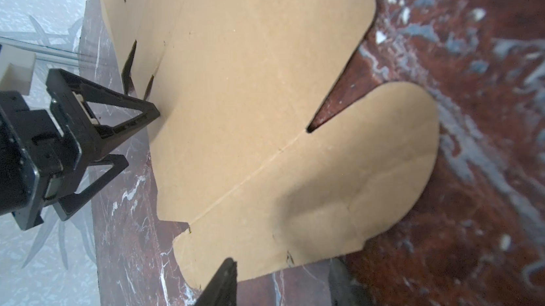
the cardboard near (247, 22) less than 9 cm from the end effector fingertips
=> No
